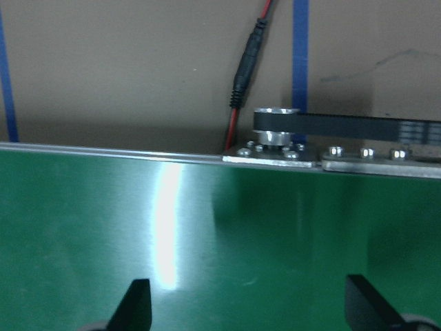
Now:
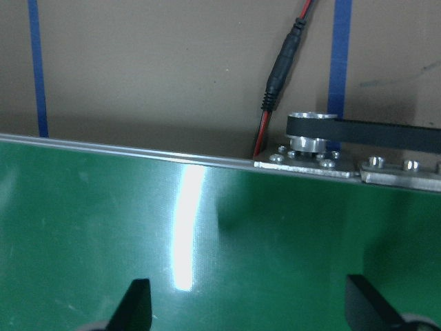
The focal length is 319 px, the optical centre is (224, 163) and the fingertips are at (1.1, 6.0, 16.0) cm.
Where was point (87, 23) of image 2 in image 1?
[54, 27]
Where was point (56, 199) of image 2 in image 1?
[32, 204]
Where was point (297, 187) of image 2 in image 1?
[264, 179]
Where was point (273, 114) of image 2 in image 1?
[241, 110]
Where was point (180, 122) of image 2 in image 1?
[151, 122]
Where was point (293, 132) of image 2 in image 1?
[260, 127]
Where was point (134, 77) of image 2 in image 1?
[103, 79]
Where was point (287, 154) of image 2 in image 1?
[255, 148]
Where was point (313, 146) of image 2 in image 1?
[279, 139]
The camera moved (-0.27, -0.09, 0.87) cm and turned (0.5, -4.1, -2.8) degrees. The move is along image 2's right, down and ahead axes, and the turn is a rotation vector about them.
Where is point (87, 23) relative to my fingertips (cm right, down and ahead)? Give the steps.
In image 1: (54, 27)
Lens distortion: small
Without the rotation = (54, 27) rotated by (-0.5, 4.1, 2.8) degrees = (89, 27)
Disparity in y = 27 - 23 = 4 px, too small to triangulate
Depth by eye ≈ 25.0 cm
Right of the camera = (x - centre x) × depth / focal length = (87 - 224) × 25.0 / 319 = -10.7 cm
Down from the camera = (y - centre y) × depth / focal length = (23 - 163) × 25.0 / 319 = -11.0 cm
Offset = (right, down, depth) - fingertips = (-10.7, -11.0, 25.0) - (1.1, 6.0, 16.0) = (-11.8, -17.0, 9.0) cm
Between the fingers? no
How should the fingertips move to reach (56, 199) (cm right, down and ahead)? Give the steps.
In image 1: (32, 204)
Lens distortion: small
Without the rotation = (32, 204) rotated by (-0.5, 4.1, 2.8) degrees = (60, 197)
Disparity in x = 60 - 56 = 4 px, too small to triangulate
Depth by eye ≈ 20.2 cm
Right of the camera = (x - centre x) × depth / focal length = (56 - 224) × 20.2 / 319 = -10.6 cm
Down from the camera = (y - centre y) × depth / focal length = (199 - 163) × 20.2 / 319 = 2.3 cm
Offset = (right, down, depth) - fingertips = (-10.6, 2.3, 20.2) - (1.1, 6.0, 16.0) = (-11.7, -3.7, 4.2) cm
Between the fingers? no
